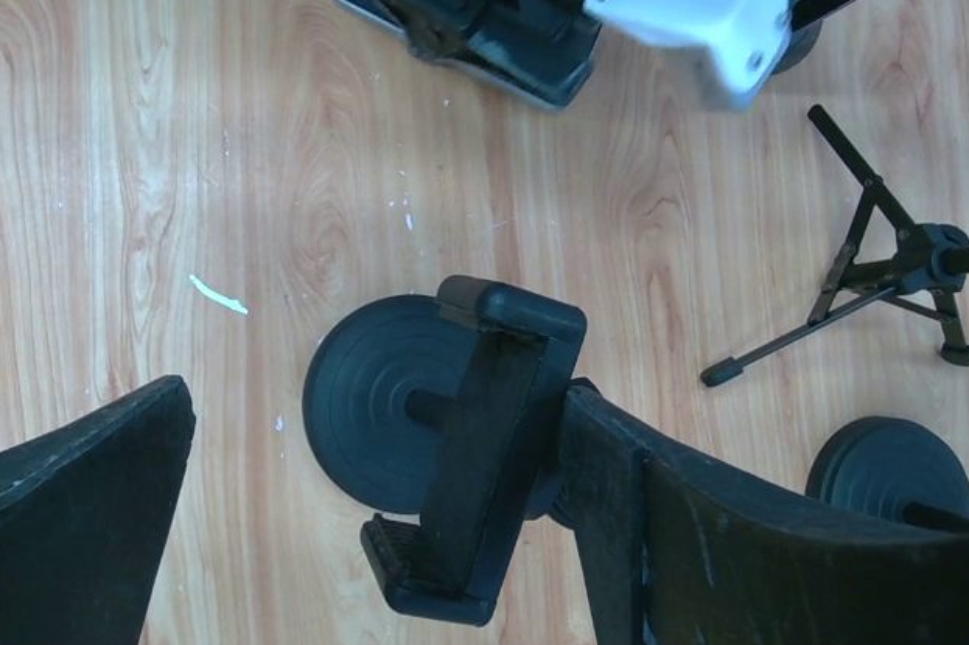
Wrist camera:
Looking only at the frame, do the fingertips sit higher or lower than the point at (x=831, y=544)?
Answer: In the frame, the fingertips appear higher than the point at (x=831, y=544).
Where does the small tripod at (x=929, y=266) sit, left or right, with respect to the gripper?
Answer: For the small tripod at (x=929, y=266), it's right.
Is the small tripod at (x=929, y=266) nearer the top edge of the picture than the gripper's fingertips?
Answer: Yes.
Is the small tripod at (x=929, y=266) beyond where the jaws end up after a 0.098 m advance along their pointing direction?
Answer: yes
